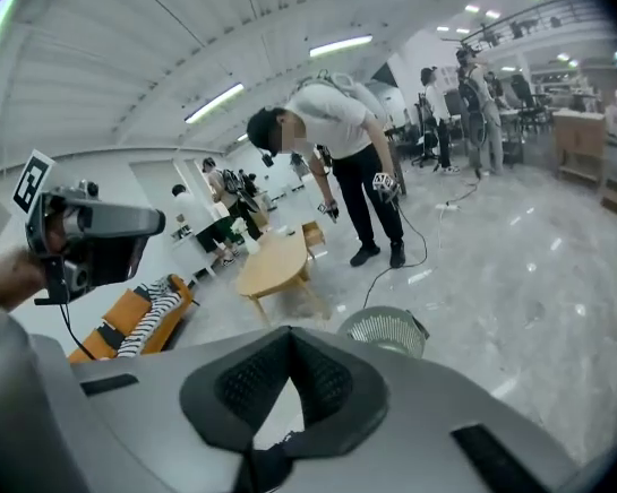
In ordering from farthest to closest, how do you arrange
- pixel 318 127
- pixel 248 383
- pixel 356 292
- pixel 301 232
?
pixel 301 232, pixel 356 292, pixel 318 127, pixel 248 383

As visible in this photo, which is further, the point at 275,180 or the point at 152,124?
the point at 275,180

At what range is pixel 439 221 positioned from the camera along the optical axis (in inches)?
56.21

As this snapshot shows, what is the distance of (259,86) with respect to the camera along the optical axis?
111.92 inches

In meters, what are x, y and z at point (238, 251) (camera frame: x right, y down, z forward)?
(-1.377, 0.103, 3.195)

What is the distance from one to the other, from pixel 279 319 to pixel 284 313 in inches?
2.55

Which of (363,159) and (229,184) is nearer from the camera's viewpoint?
(363,159)

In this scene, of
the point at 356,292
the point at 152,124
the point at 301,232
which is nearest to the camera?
the point at 356,292

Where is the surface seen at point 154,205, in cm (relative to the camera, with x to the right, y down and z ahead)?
(-270.6, -73.4, 231.2)

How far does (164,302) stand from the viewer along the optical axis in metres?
1.488

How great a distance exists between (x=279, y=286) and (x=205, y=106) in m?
3.251

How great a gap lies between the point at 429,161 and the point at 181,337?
4942mm

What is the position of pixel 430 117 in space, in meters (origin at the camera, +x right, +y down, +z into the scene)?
(1.793, -1.833, 1.841)

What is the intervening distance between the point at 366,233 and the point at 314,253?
2.291ft

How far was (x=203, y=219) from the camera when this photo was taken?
2418 millimetres

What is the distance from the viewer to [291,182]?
5128 mm

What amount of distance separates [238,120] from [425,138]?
4.507m

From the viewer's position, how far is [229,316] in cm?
156.3

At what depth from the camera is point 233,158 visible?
466.8 cm

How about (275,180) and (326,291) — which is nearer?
(326,291)

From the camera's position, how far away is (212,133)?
12.374ft

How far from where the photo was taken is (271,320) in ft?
4.317

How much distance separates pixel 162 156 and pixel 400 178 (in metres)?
4.487
